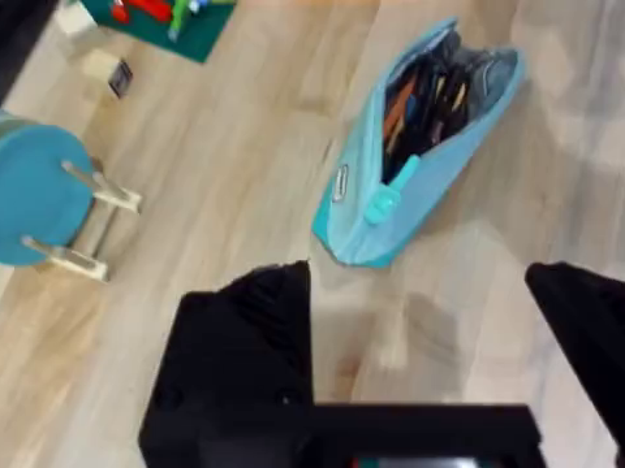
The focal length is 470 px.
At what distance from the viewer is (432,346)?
0.413 m

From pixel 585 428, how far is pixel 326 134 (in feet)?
1.132

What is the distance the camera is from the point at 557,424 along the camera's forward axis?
0.398 metres

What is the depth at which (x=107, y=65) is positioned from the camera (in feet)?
1.457

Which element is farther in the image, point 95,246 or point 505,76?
point 95,246

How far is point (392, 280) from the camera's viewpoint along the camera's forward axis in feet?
1.404

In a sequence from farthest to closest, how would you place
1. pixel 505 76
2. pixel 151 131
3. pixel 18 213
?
1. pixel 151 131
2. pixel 505 76
3. pixel 18 213

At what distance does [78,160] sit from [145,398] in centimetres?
20.8

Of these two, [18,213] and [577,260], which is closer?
[18,213]

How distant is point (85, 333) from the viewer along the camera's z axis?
412 millimetres

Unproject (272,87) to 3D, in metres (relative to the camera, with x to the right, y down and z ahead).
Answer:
(-0.040, -0.146, 0.474)

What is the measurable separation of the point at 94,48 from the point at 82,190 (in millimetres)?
164

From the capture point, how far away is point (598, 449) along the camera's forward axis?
1.290ft

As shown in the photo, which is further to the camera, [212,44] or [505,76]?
[212,44]

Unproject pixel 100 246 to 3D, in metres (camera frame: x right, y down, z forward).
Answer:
(-0.192, 0.011, 0.431)

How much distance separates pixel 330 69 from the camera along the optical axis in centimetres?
48.0

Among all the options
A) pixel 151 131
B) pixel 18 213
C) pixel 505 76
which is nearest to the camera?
pixel 18 213

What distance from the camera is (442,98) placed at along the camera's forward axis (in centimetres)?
43.5

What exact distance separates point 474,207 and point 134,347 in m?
0.332

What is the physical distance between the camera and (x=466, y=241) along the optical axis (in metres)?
0.438

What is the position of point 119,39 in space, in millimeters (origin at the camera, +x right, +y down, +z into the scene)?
(-197, -198, 484)

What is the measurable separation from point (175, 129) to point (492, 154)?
1.013 ft

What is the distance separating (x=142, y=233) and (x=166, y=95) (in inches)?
5.55
